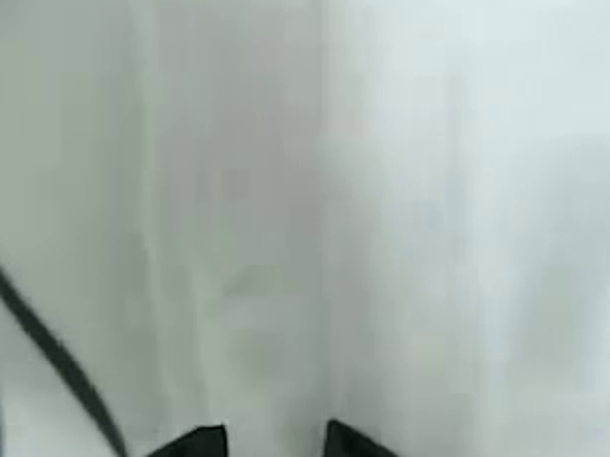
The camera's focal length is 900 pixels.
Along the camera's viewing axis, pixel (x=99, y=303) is 143 millimetres out.
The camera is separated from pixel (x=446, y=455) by 150 millimetres.
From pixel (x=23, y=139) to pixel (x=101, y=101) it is 13 millimetres.
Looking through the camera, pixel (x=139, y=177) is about 137 millimetres away.
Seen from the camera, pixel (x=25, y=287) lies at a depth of 141 millimetres.
